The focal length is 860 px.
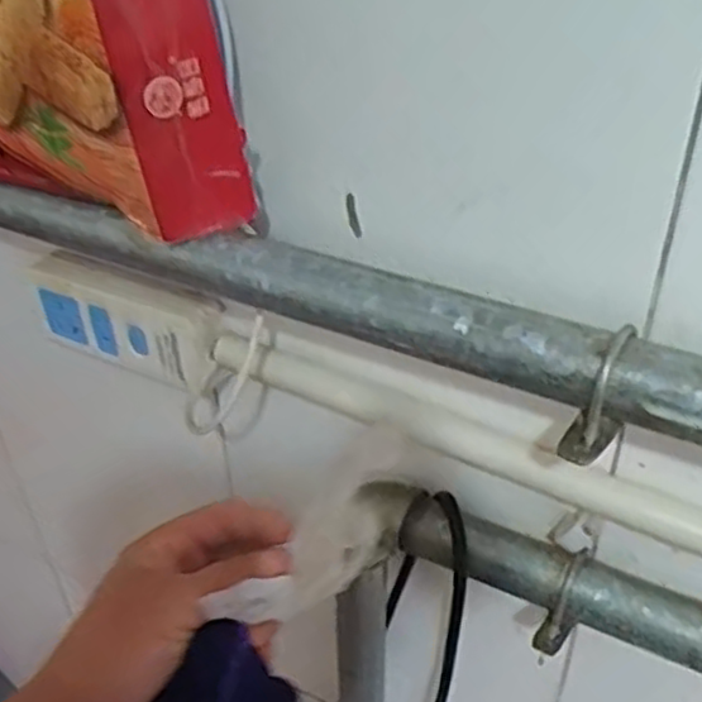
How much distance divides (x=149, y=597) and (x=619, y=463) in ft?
0.744

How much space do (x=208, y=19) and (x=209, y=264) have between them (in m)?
0.102

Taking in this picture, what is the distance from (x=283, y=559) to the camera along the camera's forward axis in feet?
1.161

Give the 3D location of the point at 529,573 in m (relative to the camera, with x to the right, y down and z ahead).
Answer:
(0.091, 0.114, 0.429)

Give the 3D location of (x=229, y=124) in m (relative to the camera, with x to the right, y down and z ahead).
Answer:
(-0.053, -0.098, 0.391)

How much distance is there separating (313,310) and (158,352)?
160 millimetres

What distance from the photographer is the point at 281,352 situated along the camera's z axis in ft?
1.577

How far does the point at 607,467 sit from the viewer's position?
41.2 cm

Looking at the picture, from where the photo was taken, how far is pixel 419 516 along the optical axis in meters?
0.456

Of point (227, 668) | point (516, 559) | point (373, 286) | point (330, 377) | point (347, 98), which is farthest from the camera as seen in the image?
point (347, 98)

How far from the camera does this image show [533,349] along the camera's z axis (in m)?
0.342

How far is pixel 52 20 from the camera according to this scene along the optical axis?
352mm

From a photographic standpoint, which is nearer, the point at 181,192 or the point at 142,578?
the point at 142,578

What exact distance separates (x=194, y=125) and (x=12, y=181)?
12.5 cm

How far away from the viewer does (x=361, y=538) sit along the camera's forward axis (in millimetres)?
361

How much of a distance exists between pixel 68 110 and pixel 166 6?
0.065 m

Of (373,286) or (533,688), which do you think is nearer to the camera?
(373,286)

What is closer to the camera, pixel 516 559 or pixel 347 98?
pixel 516 559

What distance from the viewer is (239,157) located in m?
0.398

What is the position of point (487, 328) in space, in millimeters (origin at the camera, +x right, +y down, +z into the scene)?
(55, -8, 351)

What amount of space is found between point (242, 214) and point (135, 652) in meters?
0.202

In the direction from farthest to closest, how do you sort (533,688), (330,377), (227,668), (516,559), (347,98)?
1. (347,98)
2. (533,688)
3. (330,377)
4. (516,559)
5. (227,668)

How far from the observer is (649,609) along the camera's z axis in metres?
0.404
